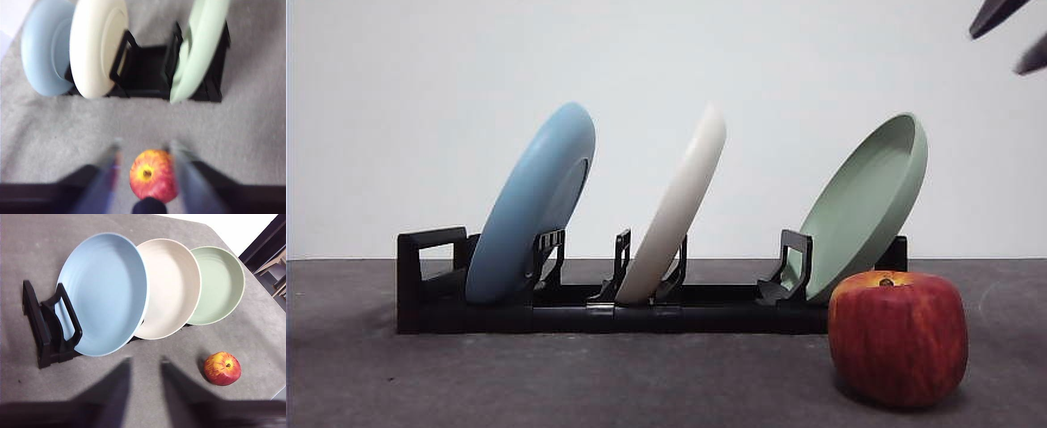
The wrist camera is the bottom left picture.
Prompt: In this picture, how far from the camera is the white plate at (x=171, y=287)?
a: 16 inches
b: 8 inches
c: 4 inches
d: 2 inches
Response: a

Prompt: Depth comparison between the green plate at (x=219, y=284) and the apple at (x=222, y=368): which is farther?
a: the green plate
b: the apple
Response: a

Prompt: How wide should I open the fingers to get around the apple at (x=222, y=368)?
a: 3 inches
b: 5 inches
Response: a

